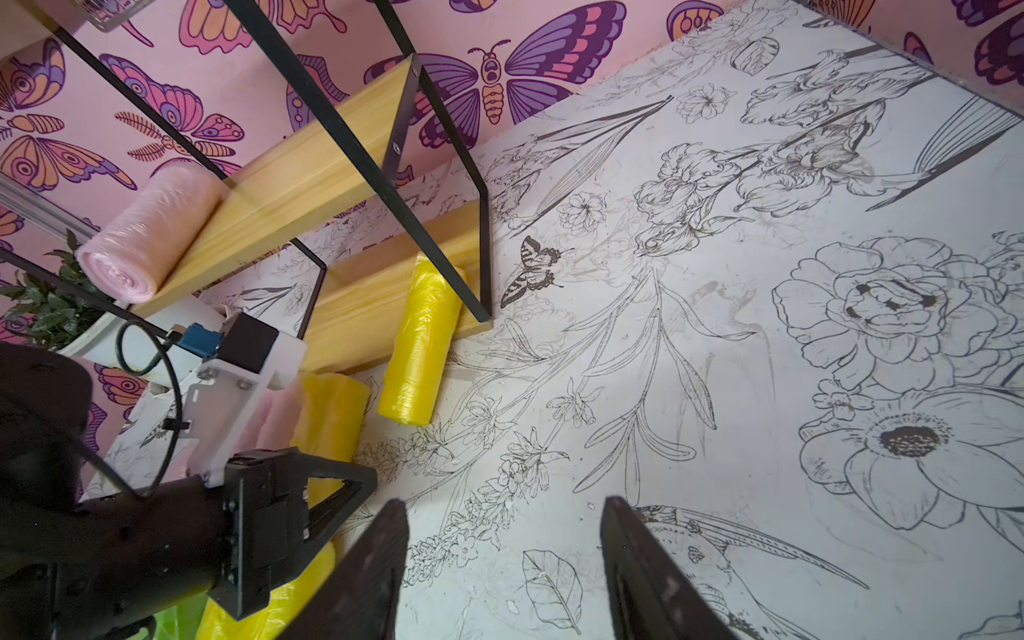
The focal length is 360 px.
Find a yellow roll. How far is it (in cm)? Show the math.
Pixel: (432, 308)
Edge pixels: (397, 335), (448, 348)
Span in the image = √((448 - 397)² + (348 - 335)²) = 53 px
Actual span ≈ 4.9 cm
Distance = focal length × actual span / span in the image = 360 × 4.9 / 53 = 33.3 cm
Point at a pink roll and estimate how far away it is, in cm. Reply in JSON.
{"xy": [129, 256], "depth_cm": 29.1}
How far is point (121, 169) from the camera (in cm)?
61.8
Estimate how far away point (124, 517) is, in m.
0.164
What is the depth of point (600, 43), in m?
0.520
